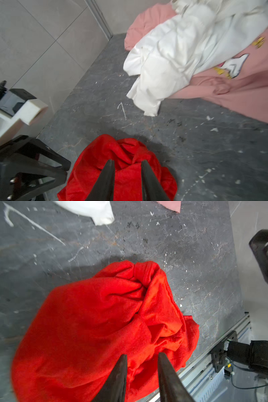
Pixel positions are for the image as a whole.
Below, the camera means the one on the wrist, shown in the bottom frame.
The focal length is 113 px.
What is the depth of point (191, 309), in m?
0.327
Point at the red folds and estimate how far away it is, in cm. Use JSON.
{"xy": [104, 314], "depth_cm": 14.9}
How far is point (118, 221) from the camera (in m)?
0.221
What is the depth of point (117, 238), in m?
0.217
